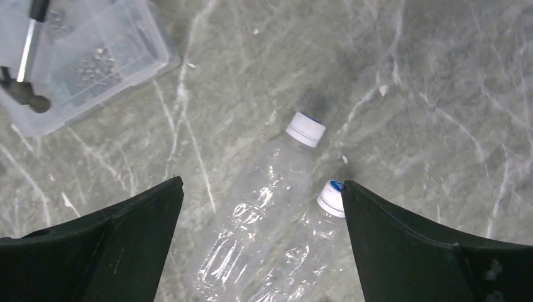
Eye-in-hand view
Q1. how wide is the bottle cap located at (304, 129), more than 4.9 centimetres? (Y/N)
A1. N

